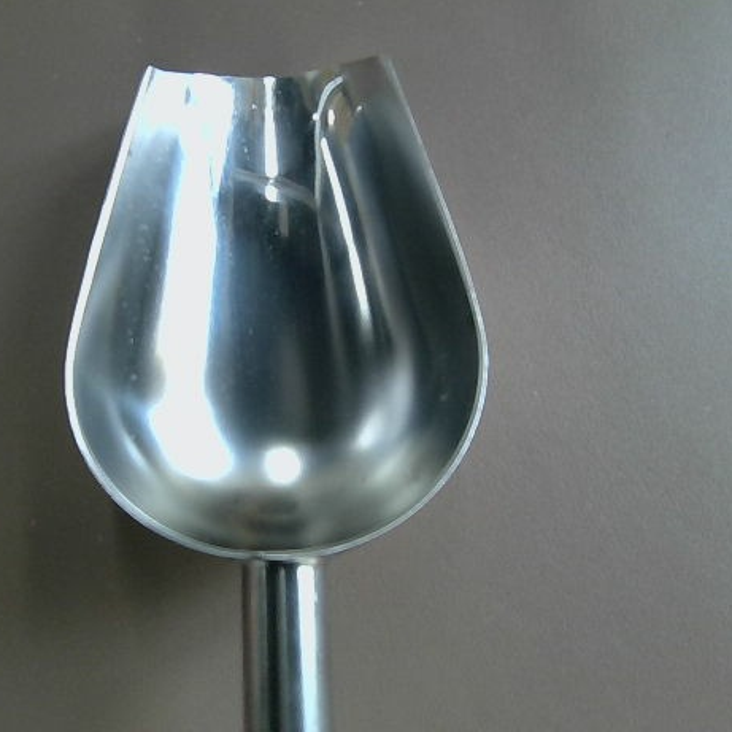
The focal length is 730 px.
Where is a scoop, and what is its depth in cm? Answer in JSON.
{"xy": [277, 350], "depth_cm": 19.1}
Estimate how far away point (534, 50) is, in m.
0.23
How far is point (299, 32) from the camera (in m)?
0.23
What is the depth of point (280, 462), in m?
0.18
